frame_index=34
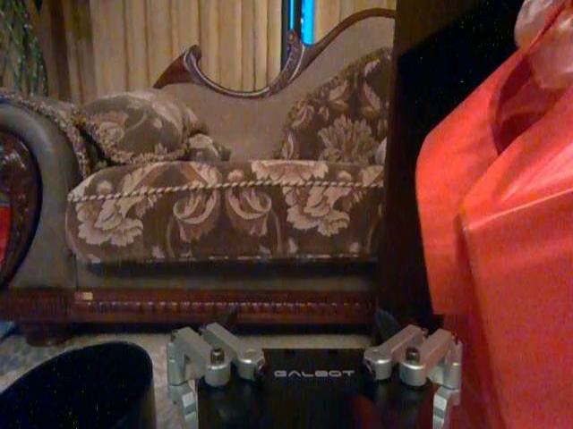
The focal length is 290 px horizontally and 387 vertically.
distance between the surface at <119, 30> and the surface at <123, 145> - 67.1 inches
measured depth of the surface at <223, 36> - 85.9 inches
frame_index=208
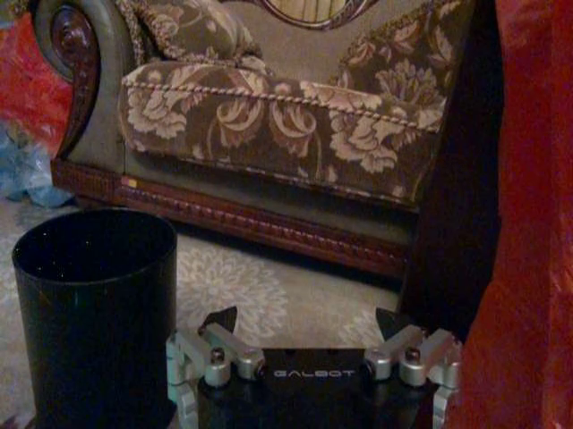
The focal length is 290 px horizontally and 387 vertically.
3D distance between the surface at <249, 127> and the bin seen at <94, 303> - 21.4 inches
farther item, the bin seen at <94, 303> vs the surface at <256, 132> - the surface at <256, 132>
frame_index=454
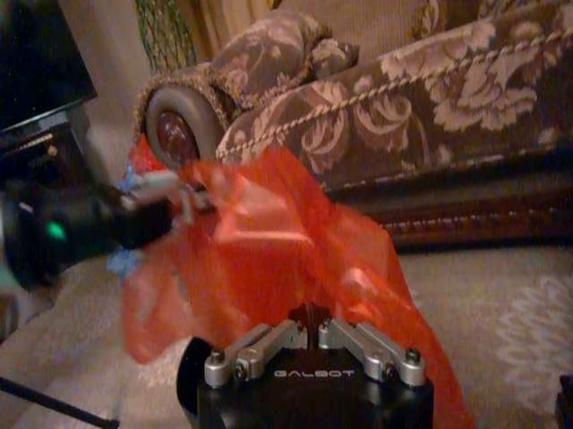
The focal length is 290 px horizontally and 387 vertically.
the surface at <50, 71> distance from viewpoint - 71.8 inches
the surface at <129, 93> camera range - 85.8 inches
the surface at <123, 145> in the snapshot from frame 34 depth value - 36.4 inches
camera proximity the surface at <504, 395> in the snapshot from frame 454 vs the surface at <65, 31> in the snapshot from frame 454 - the surface at <504, 395> in the snapshot from frame 454
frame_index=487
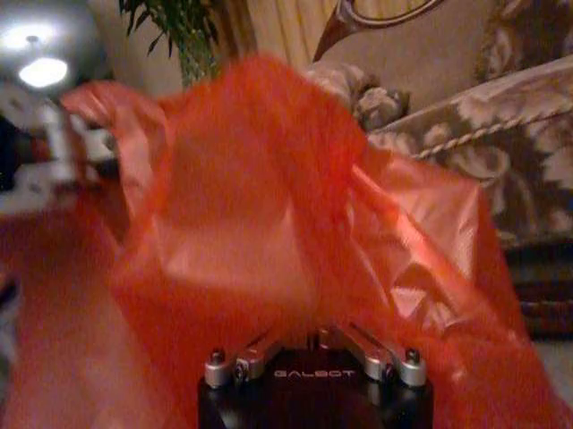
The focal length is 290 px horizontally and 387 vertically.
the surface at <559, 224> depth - 19.1 inches
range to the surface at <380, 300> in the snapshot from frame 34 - 22.9 inches
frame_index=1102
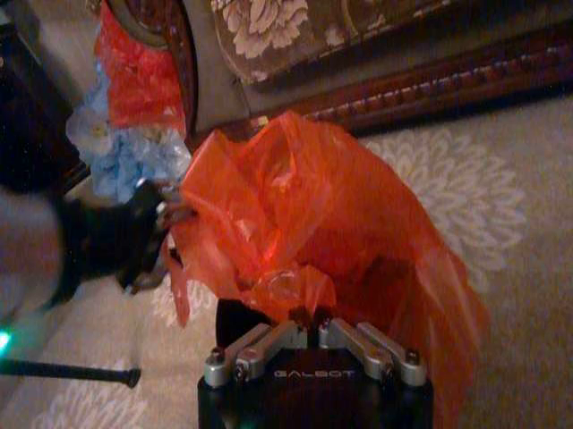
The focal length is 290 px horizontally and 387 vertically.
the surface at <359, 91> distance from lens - 28.2 inches
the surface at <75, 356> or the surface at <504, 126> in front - the surface at <504, 126>
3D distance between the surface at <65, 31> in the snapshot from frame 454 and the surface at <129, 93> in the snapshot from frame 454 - 17.6 inches
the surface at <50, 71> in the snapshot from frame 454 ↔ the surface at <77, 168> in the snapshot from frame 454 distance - 19.5 inches
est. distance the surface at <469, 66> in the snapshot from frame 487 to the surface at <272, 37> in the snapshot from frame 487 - 61.0 inches
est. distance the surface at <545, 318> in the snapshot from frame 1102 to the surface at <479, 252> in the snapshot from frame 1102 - 4.9 inches
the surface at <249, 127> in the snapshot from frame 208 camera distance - 32.4 inches
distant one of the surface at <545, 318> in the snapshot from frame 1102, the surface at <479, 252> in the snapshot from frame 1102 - the surface at <479, 252> in the snapshot from frame 1102
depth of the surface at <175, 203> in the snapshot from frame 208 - 39.0 inches
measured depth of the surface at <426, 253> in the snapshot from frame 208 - 20.4 inches
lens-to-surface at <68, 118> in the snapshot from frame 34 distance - 35.3 inches
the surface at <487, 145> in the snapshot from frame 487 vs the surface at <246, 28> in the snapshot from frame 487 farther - the surface at <246, 28> in the snapshot from frame 487
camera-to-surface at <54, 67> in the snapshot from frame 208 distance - 36.3 inches
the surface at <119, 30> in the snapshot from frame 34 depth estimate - 85.4 inches
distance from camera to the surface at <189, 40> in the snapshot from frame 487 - 70.1 inches
